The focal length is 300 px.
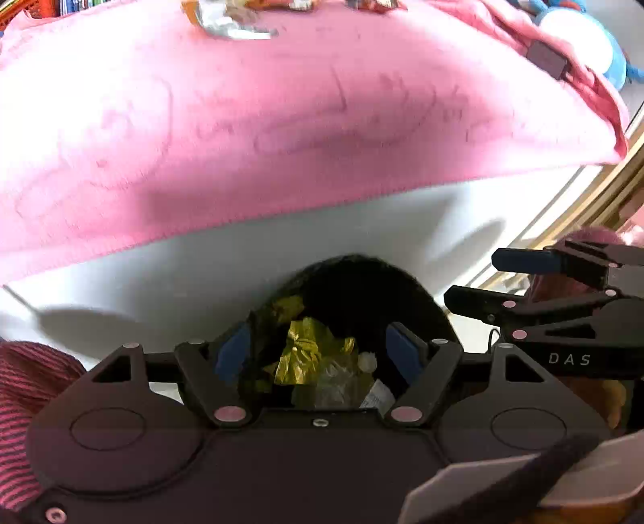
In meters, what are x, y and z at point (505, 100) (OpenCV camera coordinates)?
(0.136, -0.113, 0.169)

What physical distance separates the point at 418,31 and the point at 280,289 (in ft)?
1.131

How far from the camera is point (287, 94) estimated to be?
0.411 ft

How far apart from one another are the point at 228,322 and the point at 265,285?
0.105m

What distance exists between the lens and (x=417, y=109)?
0.494 ft

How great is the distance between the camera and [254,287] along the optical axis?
1.150 feet

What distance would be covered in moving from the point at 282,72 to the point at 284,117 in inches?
0.99

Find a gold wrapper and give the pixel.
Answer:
(310, 355)

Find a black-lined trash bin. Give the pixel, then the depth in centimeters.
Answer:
(354, 290), 40.3 centimeters

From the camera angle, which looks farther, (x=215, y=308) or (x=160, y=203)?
(x=215, y=308)

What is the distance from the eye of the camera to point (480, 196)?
0.356 metres

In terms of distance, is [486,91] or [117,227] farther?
[486,91]

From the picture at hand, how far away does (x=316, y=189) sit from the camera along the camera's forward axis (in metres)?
0.176

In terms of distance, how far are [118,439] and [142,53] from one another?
8.50 inches

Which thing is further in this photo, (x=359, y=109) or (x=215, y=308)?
(x=215, y=308)

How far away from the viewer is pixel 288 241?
0.297 metres

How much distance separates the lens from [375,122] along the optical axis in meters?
0.150

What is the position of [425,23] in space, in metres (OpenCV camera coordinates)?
(0.135, -0.293, 0.283)

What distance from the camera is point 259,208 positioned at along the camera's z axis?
0.564ft
